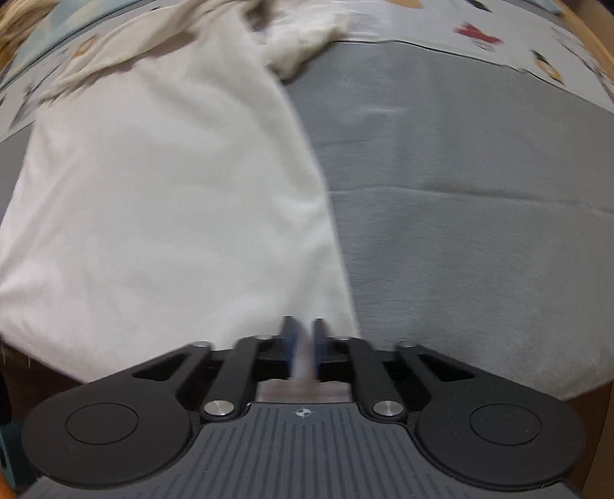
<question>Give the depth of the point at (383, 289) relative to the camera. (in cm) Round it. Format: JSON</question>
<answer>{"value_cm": 19}</answer>
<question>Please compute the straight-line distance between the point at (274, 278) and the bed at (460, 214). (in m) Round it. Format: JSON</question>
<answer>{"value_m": 0.15}</answer>
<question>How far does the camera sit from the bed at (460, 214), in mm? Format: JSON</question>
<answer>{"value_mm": 197}</answer>
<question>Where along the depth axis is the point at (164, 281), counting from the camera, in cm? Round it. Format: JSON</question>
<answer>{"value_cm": 20}</answer>
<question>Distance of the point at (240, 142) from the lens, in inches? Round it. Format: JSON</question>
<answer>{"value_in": 9}</answer>
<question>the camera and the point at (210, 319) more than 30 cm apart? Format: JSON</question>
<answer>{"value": false}</answer>
